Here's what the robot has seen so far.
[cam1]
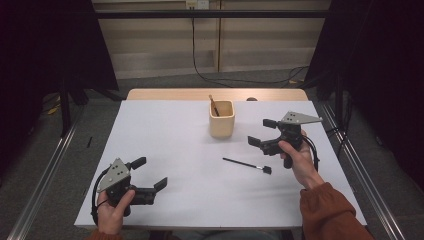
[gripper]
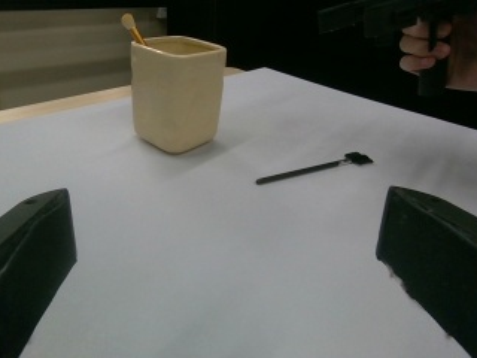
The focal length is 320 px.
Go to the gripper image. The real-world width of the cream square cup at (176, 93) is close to 10 centimetres.
